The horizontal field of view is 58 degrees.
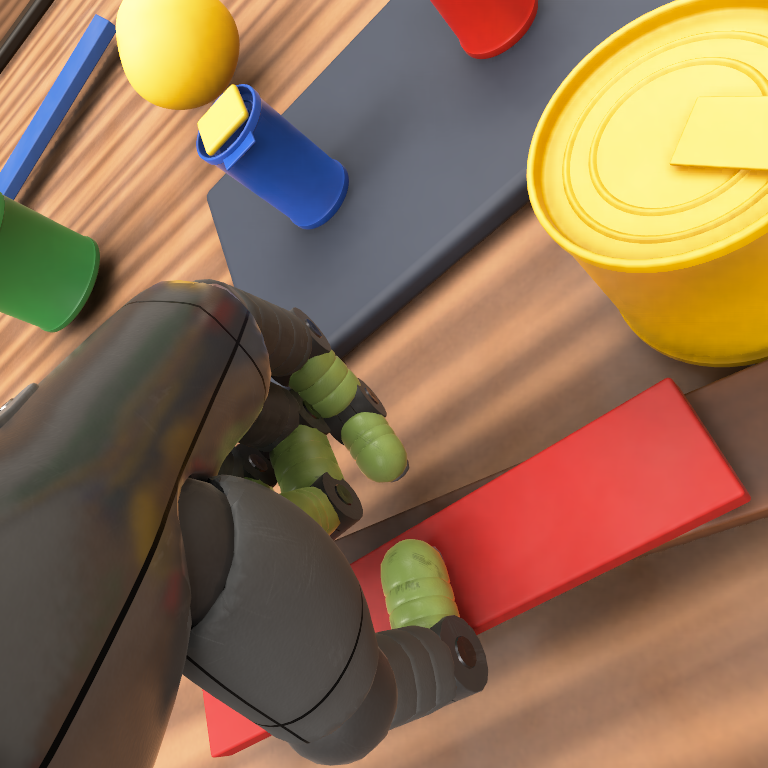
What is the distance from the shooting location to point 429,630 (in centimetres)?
14.7

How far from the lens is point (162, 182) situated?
382 millimetres

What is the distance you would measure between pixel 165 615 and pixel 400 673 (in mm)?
62

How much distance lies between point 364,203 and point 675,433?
0.151 meters

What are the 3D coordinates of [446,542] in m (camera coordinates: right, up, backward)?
(0.016, -0.040, -0.172)

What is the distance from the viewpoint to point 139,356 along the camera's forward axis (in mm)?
108

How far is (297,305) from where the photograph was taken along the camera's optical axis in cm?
26.1

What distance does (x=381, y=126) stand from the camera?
0.264 m

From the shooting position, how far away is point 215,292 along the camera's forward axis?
0.437 feet

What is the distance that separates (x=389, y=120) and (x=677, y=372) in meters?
0.148

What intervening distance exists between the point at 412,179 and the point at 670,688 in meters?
0.176

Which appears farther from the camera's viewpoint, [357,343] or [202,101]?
[202,101]

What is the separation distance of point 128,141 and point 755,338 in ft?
1.289

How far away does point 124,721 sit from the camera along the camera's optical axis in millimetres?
74

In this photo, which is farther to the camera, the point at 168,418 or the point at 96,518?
the point at 168,418

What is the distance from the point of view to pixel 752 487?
0.142 m

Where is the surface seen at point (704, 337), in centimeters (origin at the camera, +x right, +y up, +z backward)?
(6.9, 1.0, -14.8)

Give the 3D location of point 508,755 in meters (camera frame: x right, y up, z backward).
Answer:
(0.032, -0.094, -0.174)

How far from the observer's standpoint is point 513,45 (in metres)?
0.235

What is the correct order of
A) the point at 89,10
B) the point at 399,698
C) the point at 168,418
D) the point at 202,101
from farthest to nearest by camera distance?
the point at 89,10 > the point at 202,101 > the point at 399,698 > the point at 168,418

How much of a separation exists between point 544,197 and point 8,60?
2.203 feet

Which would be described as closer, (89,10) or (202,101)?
(202,101)

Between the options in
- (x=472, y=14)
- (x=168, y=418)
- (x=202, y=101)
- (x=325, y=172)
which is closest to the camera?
(x=168, y=418)
